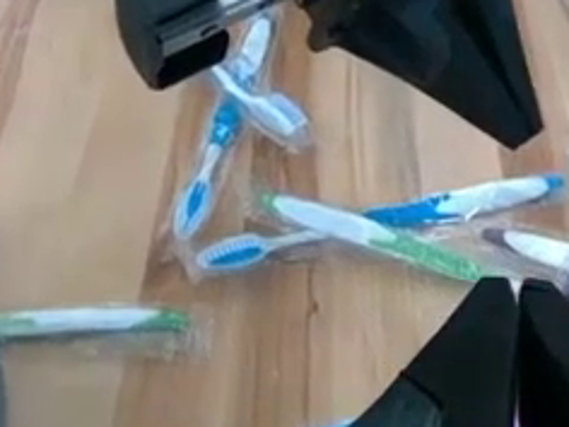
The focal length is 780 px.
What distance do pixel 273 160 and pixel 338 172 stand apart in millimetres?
35

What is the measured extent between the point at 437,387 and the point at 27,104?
426 mm

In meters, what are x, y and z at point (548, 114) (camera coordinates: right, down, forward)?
(0.149, -0.056, 0.425)

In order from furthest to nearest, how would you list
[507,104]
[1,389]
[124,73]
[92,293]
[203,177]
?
1. [124,73]
2. [203,177]
3. [92,293]
4. [1,389]
5. [507,104]

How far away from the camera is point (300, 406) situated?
32.9 cm

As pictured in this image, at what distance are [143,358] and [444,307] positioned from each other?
131 millimetres

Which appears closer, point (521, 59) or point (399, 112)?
point (521, 59)

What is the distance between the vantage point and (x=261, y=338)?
1.153 ft

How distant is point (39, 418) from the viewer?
33.9 cm

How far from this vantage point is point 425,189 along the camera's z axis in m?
0.399

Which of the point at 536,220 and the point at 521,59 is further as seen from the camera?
the point at 536,220

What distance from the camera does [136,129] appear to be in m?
0.443

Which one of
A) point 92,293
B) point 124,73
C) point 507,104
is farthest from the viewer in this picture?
point 124,73

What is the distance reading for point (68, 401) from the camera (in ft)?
1.122

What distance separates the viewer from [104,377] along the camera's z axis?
348 millimetres

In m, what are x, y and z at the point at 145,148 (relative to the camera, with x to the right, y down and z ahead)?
(-0.070, -0.035, 0.433)

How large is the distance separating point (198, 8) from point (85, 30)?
30.1cm

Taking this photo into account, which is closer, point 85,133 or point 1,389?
point 1,389

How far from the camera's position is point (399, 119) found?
434 mm

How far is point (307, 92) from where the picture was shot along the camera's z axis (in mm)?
453

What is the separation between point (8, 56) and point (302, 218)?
0.726 feet

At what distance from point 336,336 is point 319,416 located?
0.123ft

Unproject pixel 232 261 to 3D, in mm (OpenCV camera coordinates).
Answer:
(-21, 22, 369)
